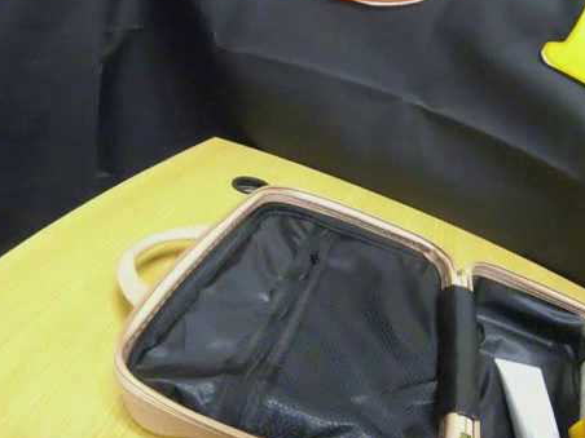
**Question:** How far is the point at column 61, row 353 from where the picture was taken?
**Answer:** Looks like 24.6 cm.

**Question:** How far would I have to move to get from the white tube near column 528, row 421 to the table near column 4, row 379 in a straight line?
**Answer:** About 41.0 cm apart.

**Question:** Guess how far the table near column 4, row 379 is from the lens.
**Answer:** 21.1 cm from the camera.

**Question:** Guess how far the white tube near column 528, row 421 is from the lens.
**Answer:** Its depth is about 25.9 cm.

